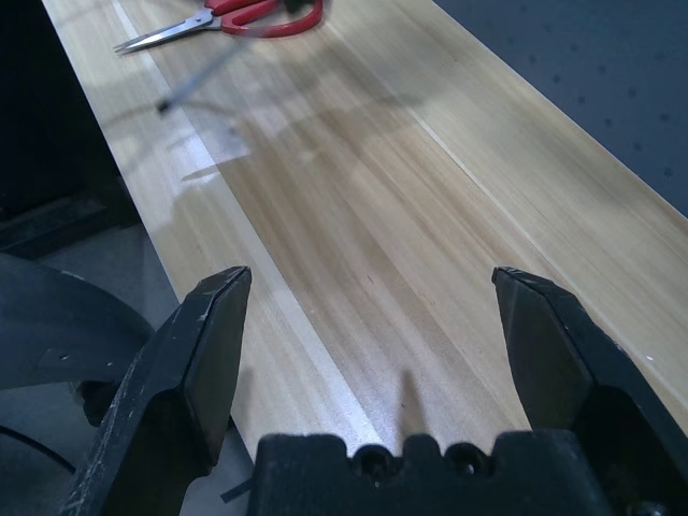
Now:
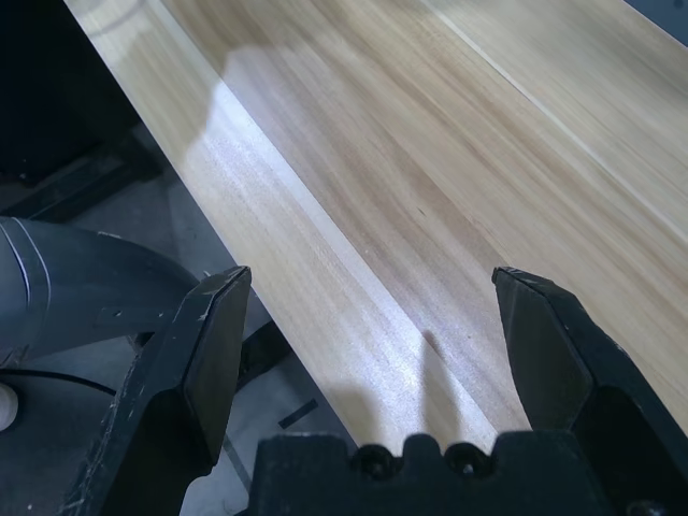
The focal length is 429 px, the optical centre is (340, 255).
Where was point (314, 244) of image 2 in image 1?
[262, 299]
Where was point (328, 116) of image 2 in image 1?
[293, 182]
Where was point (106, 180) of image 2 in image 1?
[83, 222]
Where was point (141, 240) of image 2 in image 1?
[107, 286]
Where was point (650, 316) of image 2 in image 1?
hidden
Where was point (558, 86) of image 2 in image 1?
[506, 179]
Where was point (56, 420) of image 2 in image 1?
out of view
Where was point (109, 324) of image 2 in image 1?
[48, 364]
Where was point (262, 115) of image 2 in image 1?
[232, 174]
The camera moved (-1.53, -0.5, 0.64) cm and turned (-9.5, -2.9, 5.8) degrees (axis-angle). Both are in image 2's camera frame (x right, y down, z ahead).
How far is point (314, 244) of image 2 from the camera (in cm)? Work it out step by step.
Same point in image 1: (262, 299)
Lens distortion: small
Without the rotation = (262, 299) rotated by (9.5, 2.9, -5.8) degrees = (286, 234)
Parallax in x = 286 − 314 = -28 px
Pixels from centre = 286 − 340 = -54 px
Depth = (focal length × move right − pixels from centre × move ahead) ÷ parallax = (429 × (-1.53) − (-54) × 0.64) ÷ (-28) = (-656.37 − (-34.56)) ÷ (-28) = -621.81 ÷ (-28) = 22.2 cm
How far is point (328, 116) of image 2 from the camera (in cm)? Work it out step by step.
Same point in image 1: (293, 182)
Lens distortion: small
Without the rotation = (293, 182) rotated by (9.5, 2.9, -5.8) degrees = (302, 111)
Parallax in x = 302 − 328 = -26 px
Pixels from centre = 302 − 340 = -38 px
Depth = (focal length × move right − pixels from centre × move ahead) ÷ parallax = (429 × (-1.53) − (-38) × 0.64) ÷ (-26) = (-656.37 − (-24.32)) ÷ (-26) = -632.05 ÷ (-26) = 24.3 cm
